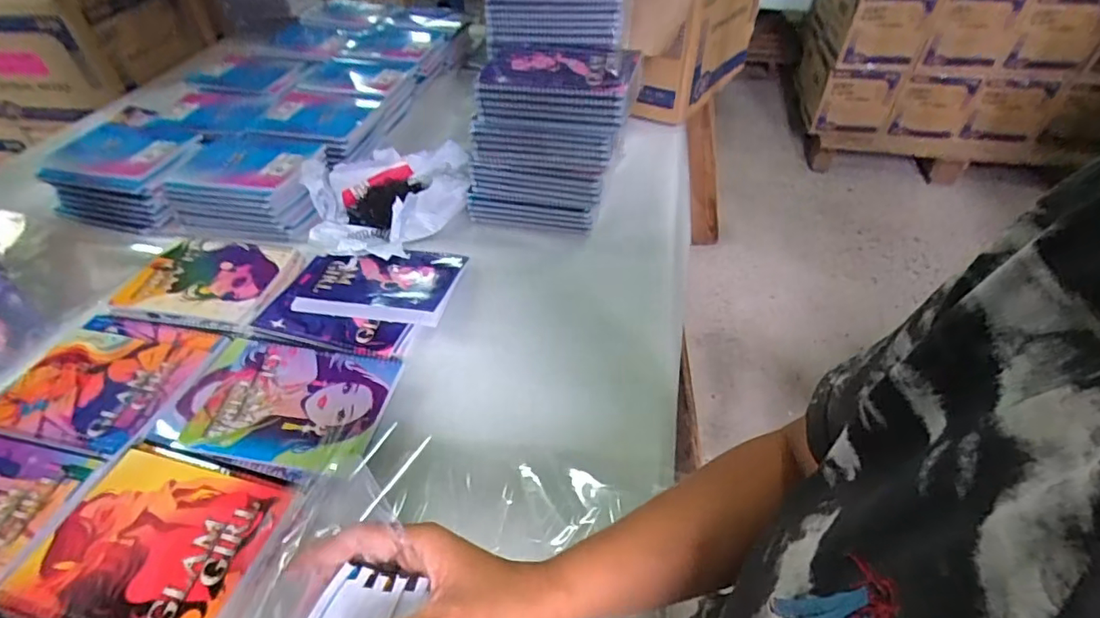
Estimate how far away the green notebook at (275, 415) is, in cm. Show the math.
Edge pixels: (162, 411), (369, 441)
Actual span ≈ 23.2 cm
Span in pixels = √((369 − 162)² + (441 − 411)²) = 209 px
Focal length ≈ 540 px
Depth = focal length × actual span / span in pixels = 540 × 23.2 / 209 = 59.9 cm
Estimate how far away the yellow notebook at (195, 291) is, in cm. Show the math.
Edge pixels: (108, 306), (305, 259)
Actual span ≈ 28.2 cm
Span in pixels = √((305 − 108)² + (306 − 259)²) = 203 px
Depth = focal length × actual span / span in pixels = 540 × 28.2 / 203 = 75.0 cm
